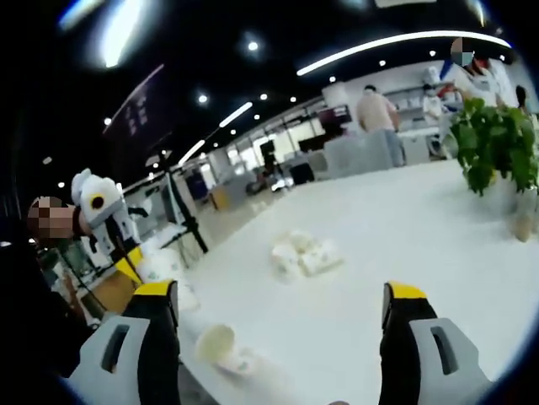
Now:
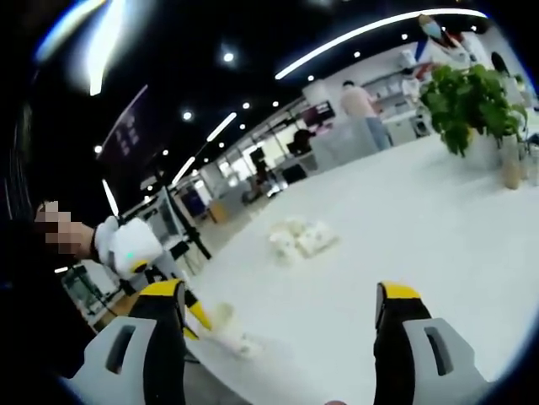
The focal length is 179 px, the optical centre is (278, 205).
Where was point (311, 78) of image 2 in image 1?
[332, 79]
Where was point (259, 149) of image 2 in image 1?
[270, 142]
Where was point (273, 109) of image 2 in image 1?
[289, 104]
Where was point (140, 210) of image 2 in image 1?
[142, 186]
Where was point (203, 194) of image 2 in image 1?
[208, 178]
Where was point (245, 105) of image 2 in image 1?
[263, 96]
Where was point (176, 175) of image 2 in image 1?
[183, 156]
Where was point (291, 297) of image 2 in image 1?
[288, 317]
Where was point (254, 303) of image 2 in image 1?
[248, 315]
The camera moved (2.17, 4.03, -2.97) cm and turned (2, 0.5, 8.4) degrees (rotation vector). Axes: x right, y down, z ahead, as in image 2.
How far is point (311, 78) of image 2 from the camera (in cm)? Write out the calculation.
In image 1: (332, 79)
Lens distortion: too large to triangulate
Estimated depth ≈ 414.0 cm
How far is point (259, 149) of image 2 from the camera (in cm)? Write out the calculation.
In image 1: (270, 142)
Lens distortion: small
With the camera's turn undone = (270, 142) rotated by (-2, -0.5, -8.4) degrees = (260, 151)
Parallax in y = 151 - 149 = 2 px, too small to triangulate
Estimated depth ≈ 495.2 cm
